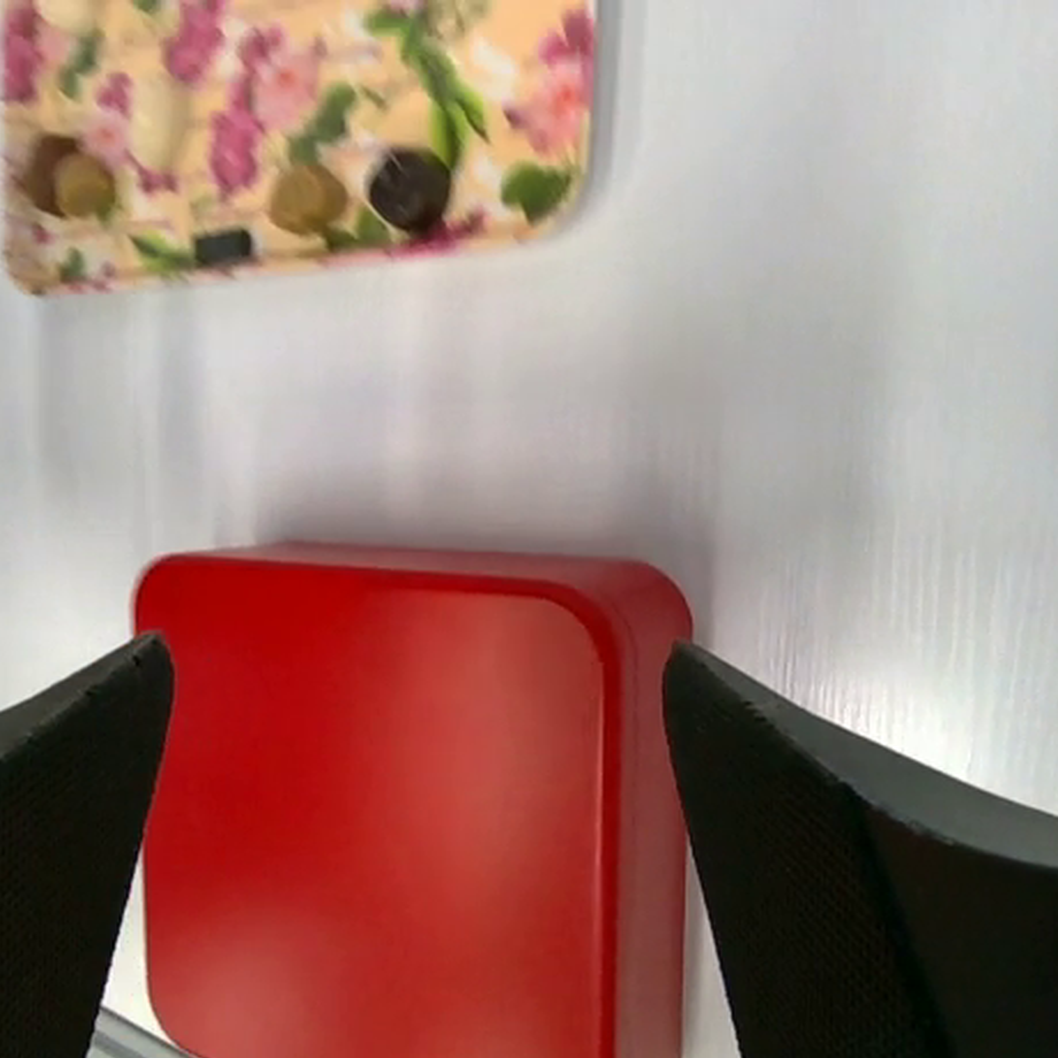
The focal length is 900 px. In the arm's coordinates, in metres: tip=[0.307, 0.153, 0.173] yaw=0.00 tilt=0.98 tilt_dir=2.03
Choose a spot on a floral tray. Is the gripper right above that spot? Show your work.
Floral tray: at (194, 139)
Where the gripper would land: (633, 611)
Gap right in the image: about -0.203 m
Gap up in the image: about 0.180 m
Image right, in the arm's axes = (cos(yaw), sin(yaw)) = (cos(0.00), sin(0.00)) = (1.000, 0.000)
Image up, in the arm's axes = (-sin(yaw), cos(yaw)) = (0.000, 1.000)
Move = gap right * image right + gap up * image up = -0.203 * (1.000, 0.000) + 0.180 * (0.000, 1.000) = (-0.203, 0.180) m
New position = tip + move = (0.307, 0.153) + (-0.203, 0.180) = (0.104, 0.333) m
Distance to move = sqrt((-0.203)^2 + 0.180^2) = 0.271 m
Lined up (within 0.02 m)? 0.271 >= 0.02, so no
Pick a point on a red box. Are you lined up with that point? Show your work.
Red box: at (415, 852)
Where the gripper would land: (633, 611)
Gap right in the image: about -0.059 m
Gap up in the image: about -0.072 m
Image right, in the arm's axes = (cos(yaw), sin(yaw)) = (cos(0.00), sin(0.00)) = (1.000, 0.000)
Image up, in the arm's axes = (-sin(yaw), cos(yaw)) = (0.000, 1.000)
Move = gap right * image right + gap up * image up = -0.059 * (1.000, 0.000) + (-0.072) * (0.000, 1.000) = (-0.059, -0.072) m
New position = tip + move = (0.307, 0.153) + (-0.059, -0.072) = (0.248, 0.081) m
Distance to move = sqrt((-0.059)^2 + (-0.072)^2) = 0.093 m
Lined up (within 0.02 m)? 0.093 >= 0.02, so no
